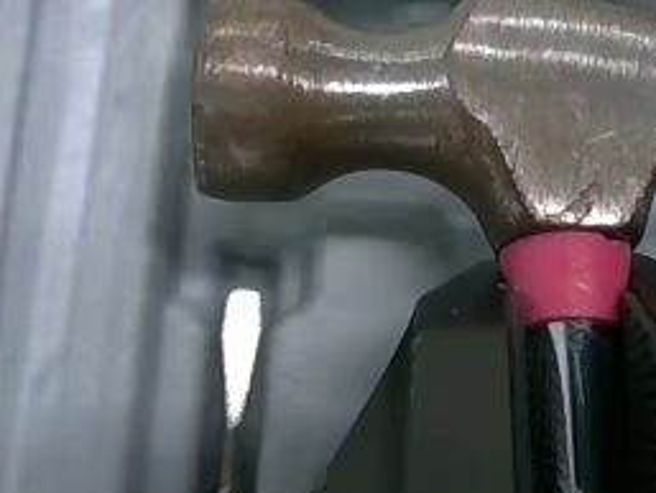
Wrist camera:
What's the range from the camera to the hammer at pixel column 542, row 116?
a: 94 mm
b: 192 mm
a
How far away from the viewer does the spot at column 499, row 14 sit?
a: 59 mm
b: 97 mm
b
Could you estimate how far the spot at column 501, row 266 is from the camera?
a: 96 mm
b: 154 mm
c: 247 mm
a
